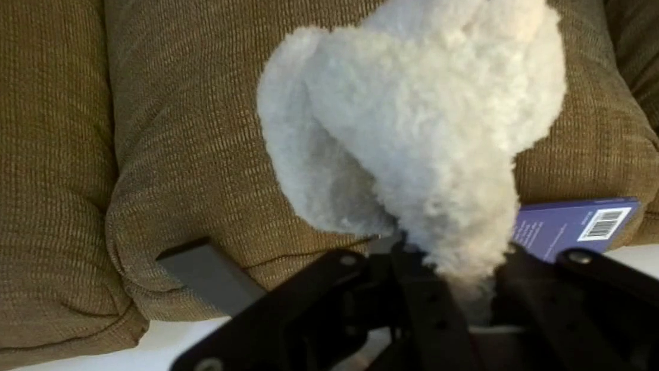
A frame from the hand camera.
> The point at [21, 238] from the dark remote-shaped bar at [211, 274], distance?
16.5 centimeters
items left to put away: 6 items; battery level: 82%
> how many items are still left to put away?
there are 6 items left to put away.
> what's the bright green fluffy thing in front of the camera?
the fluffy thing is actually white, and it looks like a soft plush item.
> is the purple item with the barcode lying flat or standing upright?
it looks like it's lying flat on the brown fabric.
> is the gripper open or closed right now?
closed around the fluffy thing
